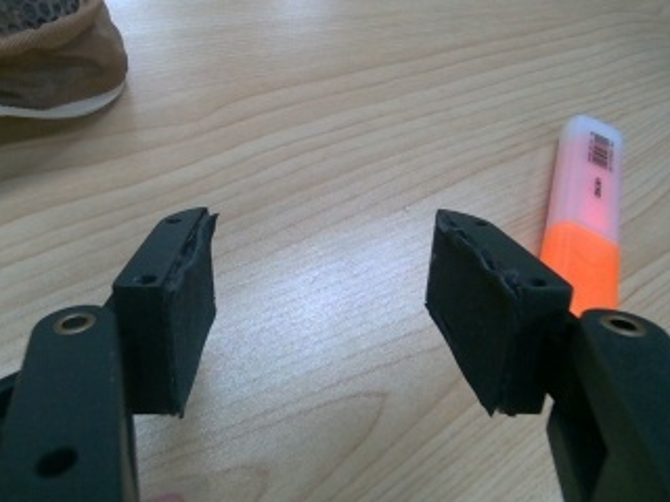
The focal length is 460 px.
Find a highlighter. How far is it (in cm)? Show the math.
Position in the image: (587, 224)
Opposite edges: (548, 213), (619, 215)
Size in pixels = √((619 − 548)² + (215 − 213)²) = 71 px
True size ≈ 2.6 cm
Depth = focal length × true size / size in pixels = 460 × 2.6 / 71 = 16.8 cm
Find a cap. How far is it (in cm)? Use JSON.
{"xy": [601, 149], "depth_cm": 19.4}
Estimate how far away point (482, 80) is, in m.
0.236
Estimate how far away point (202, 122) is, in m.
0.180
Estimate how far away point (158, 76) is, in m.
0.190
